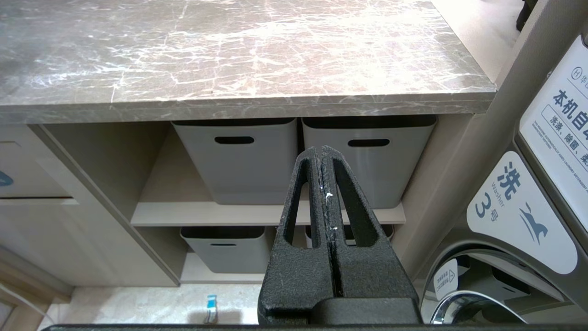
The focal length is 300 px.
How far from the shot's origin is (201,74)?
18.11 inches

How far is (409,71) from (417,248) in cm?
48.6

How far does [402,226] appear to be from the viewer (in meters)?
0.789

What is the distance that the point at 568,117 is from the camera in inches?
11.25

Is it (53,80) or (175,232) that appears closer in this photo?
(53,80)

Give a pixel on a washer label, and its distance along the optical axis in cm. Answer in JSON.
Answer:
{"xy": [518, 212], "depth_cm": 35.7}

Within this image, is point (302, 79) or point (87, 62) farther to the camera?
point (87, 62)

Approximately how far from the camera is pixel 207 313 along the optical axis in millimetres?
1047

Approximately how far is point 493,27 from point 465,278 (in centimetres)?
44.1

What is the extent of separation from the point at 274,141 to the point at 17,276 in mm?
950

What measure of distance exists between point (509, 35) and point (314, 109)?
1.247 ft

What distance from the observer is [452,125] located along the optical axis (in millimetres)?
502

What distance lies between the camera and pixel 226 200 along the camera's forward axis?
31.09 inches

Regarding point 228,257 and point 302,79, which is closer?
point 302,79

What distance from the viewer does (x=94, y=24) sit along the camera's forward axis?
23.66 inches

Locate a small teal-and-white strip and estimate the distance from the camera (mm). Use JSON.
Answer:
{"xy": [210, 307], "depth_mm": 1059}

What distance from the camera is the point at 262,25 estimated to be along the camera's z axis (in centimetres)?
56.7

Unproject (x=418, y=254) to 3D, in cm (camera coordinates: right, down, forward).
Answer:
(32.4, 23.3, 77.7)

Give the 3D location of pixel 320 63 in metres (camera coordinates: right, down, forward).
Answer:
(0.040, -0.161, 0.467)
